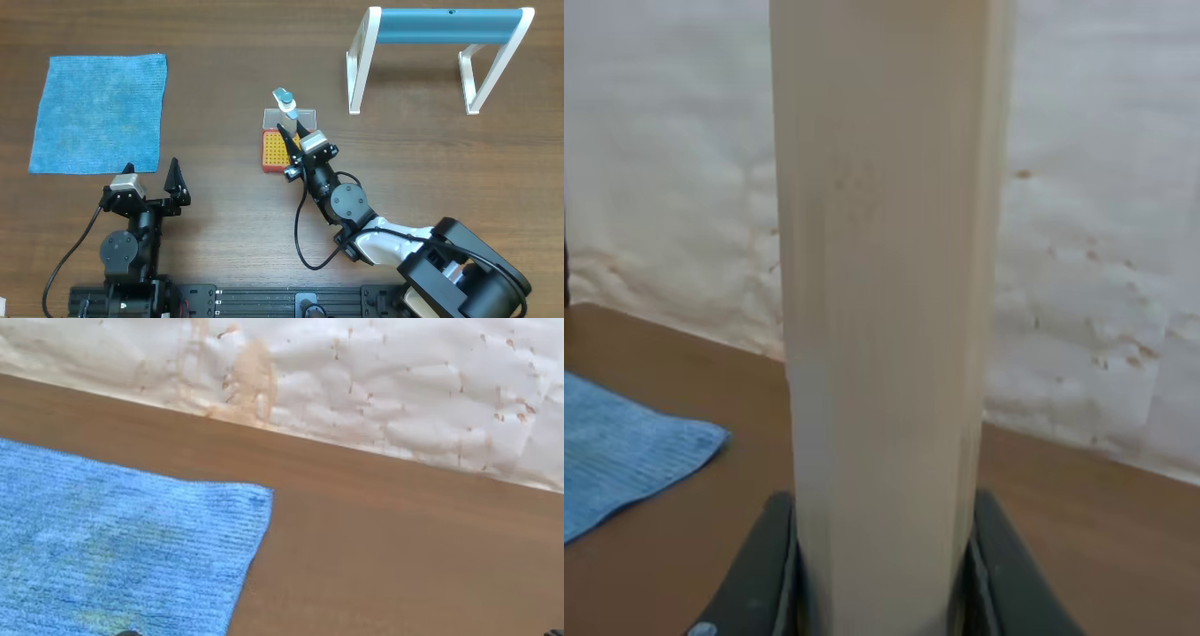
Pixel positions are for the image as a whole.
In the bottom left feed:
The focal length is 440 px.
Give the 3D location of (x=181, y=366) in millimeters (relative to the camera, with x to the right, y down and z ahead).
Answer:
(-131, -147, 609)

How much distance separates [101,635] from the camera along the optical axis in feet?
0.94

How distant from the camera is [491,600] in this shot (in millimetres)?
369

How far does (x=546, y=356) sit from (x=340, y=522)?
1.161 feet

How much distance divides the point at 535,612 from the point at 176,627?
0.995 feet

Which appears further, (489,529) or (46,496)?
(489,529)

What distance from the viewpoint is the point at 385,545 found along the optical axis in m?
0.42

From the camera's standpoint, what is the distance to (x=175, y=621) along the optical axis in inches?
11.95

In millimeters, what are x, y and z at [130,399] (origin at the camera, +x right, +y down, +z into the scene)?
(-205, -106, 639)

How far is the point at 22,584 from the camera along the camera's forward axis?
0.32 meters

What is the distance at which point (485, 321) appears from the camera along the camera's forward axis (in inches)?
20.64

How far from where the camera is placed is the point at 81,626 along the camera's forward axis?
0.29m

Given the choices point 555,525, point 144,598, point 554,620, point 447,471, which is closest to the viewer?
point 144,598

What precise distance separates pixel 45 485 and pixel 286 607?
25.2 cm

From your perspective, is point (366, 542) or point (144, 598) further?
point (366, 542)

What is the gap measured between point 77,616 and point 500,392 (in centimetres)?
53.5

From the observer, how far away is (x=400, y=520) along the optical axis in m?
0.46
